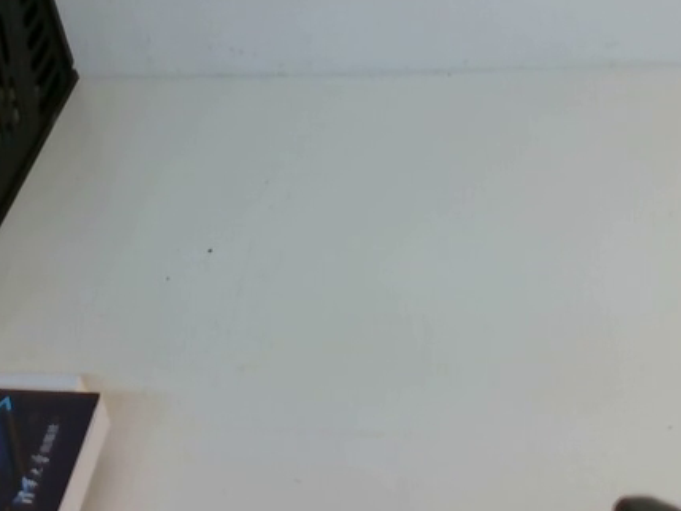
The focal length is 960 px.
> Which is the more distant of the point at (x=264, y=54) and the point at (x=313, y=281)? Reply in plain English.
That would be the point at (x=264, y=54).
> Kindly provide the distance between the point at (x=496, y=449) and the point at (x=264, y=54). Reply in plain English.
Estimated: 30.2 cm.
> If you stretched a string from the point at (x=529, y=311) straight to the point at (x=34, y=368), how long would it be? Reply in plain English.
Close to 22.7 cm.
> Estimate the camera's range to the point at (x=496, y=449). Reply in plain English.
It's roughly 38.5 cm from the lens.
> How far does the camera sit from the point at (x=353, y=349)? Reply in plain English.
Depth: 42.9 cm.
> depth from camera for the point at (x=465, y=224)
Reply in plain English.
The point at (x=465, y=224) sits about 48.3 cm away.
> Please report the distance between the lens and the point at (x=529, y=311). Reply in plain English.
It's 43.8 cm away.
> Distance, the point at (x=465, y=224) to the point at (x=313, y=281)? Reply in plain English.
It comes to 8.3 cm.
